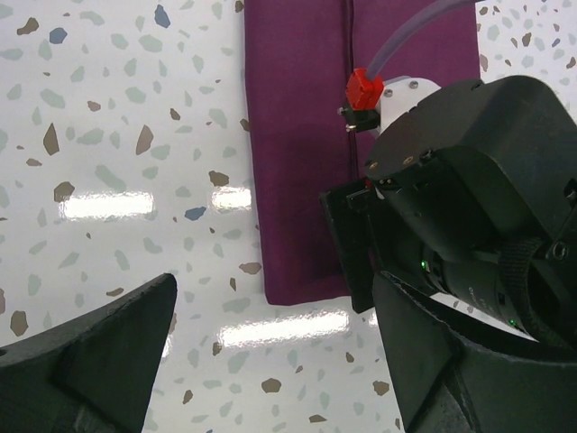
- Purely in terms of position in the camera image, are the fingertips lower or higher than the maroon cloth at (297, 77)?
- lower
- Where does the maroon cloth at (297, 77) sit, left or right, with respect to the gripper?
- right
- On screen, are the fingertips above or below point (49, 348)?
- above
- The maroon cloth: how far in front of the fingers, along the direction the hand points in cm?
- 23.6 centimeters
